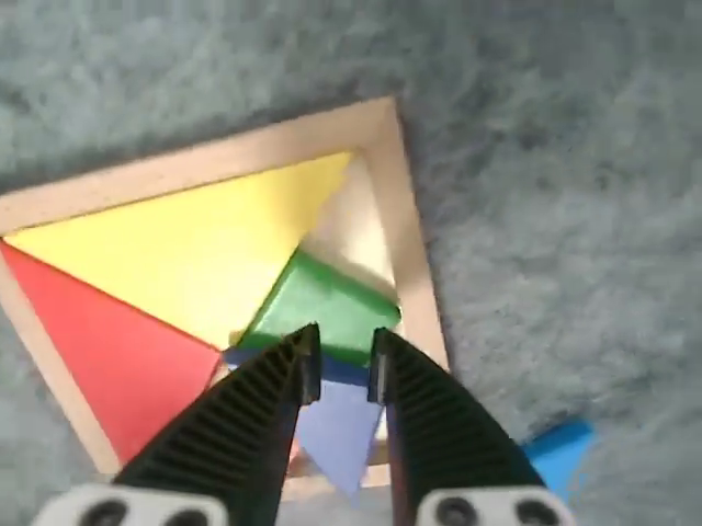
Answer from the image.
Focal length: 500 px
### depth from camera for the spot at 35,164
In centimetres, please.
Its depth is about 14 centimetres.

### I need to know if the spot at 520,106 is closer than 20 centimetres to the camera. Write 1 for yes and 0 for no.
1

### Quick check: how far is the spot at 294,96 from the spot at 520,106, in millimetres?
Approximately 56 millimetres.

